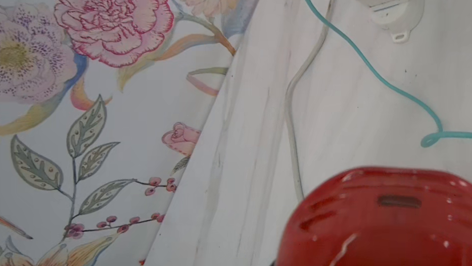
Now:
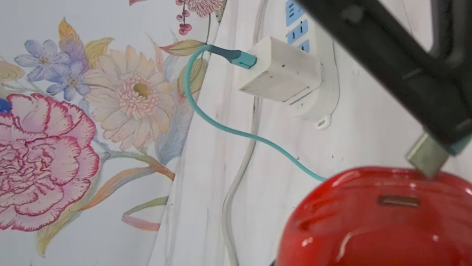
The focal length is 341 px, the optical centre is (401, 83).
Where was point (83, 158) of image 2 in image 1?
[160, 13]
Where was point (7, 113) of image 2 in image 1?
out of view
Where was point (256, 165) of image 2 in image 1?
[324, 60]
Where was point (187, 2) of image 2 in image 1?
out of view
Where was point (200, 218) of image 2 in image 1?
[261, 95]
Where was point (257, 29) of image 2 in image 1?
out of view
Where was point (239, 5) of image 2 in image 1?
out of view
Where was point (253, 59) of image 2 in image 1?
out of view
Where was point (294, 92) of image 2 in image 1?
[385, 0]
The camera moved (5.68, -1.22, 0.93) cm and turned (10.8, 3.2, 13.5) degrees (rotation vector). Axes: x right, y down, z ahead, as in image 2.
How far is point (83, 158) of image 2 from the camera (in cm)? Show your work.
Match in image 1: (160, 13)
Lens distortion: small, but non-square pixels can throw off triangulation
Estimated depth ≈ 46.5 cm
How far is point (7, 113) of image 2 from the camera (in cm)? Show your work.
Match in image 1: out of view, so can't triangulate
Estimated depth ≈ 41.0 cm
